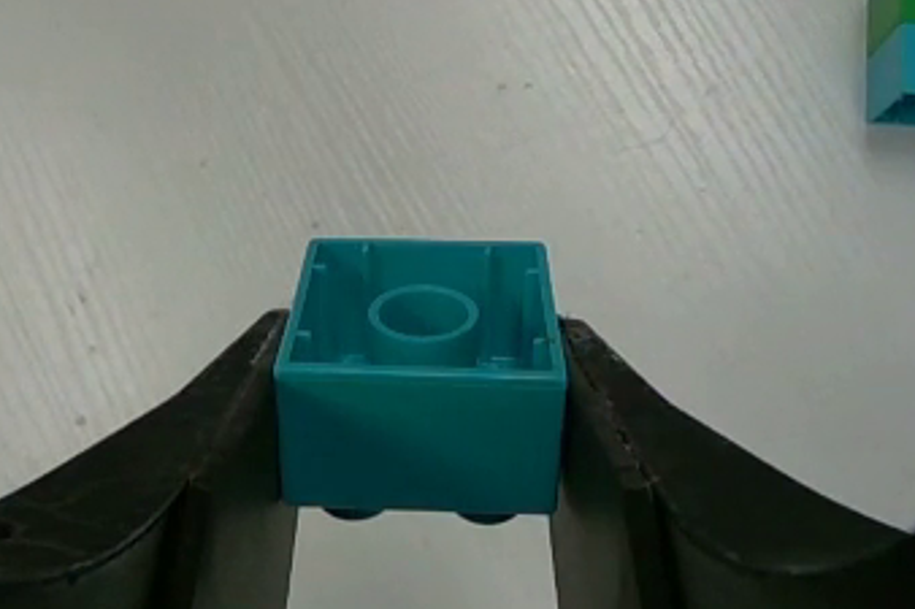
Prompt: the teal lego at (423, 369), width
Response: Approx. 3.1 centimeters.

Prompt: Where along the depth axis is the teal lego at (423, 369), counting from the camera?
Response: Approx. 11.5 centimeters.

